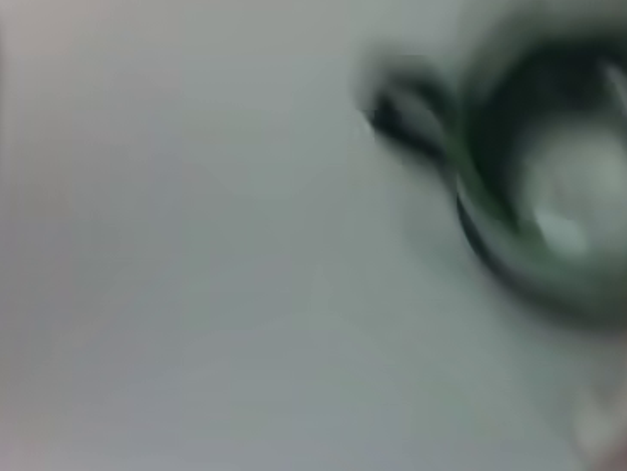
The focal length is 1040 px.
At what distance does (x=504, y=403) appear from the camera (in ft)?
0.86

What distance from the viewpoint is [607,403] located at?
0.844ft

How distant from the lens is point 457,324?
0.879 feet

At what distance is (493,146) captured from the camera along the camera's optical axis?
27.7cm

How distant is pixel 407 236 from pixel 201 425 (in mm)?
73

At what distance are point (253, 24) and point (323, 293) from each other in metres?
0.08

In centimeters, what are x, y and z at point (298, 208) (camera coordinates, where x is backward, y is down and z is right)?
(-28.1, -0.7, -0.4)

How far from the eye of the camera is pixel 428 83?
0.936 ft

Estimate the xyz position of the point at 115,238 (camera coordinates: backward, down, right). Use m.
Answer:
(-0.284, 0.001, -0.052)

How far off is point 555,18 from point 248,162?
3.64 inches

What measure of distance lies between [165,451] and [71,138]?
0.291 ft

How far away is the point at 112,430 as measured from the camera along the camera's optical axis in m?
0.27

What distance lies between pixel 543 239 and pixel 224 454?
10.0cm

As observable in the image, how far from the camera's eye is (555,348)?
26.3cm

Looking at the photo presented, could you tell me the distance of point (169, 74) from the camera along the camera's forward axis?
0.964 ft

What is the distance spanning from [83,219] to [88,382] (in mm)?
44

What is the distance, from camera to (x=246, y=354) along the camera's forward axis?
272 mm

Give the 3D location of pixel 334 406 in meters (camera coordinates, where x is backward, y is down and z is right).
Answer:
(-0.266, 0.044, 0.005)
